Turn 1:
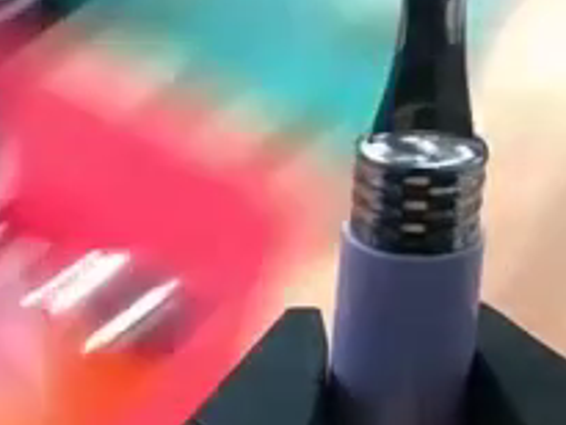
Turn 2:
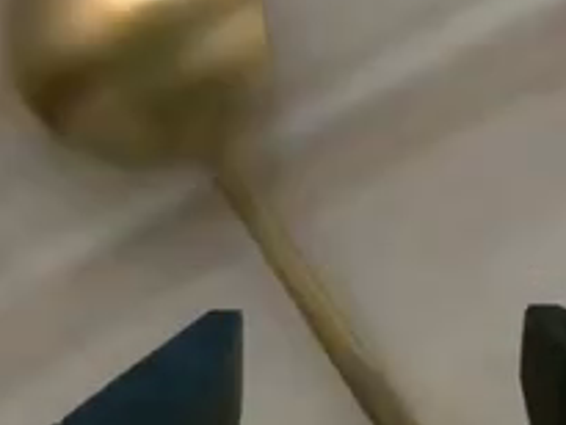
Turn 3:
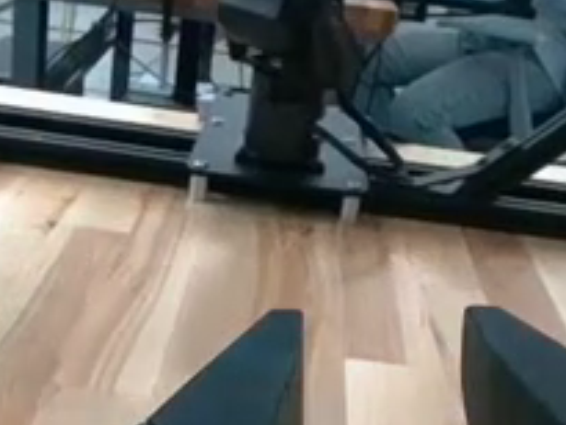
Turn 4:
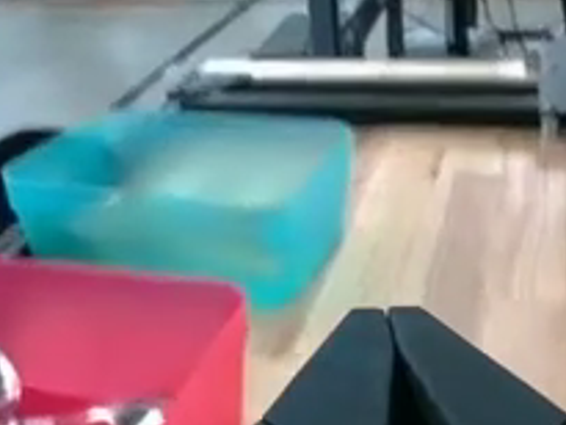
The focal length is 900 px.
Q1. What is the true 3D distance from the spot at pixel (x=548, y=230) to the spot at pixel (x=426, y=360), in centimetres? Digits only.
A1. 48.7

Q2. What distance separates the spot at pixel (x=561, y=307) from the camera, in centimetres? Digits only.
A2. 47.3

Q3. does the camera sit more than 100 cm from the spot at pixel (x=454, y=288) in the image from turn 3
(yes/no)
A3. no

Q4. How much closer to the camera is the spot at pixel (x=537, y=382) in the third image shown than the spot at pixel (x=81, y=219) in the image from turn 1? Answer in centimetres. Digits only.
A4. 25.1

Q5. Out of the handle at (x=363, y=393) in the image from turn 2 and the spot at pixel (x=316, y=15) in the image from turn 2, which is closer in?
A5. spot at pixel (x=316, y=15) in the image from turn 2

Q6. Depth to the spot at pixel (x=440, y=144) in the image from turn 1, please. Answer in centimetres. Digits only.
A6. 8.8

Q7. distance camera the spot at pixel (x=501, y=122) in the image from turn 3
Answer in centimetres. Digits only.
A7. 199.5

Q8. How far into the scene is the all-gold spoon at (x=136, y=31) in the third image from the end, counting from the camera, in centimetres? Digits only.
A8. 14.4

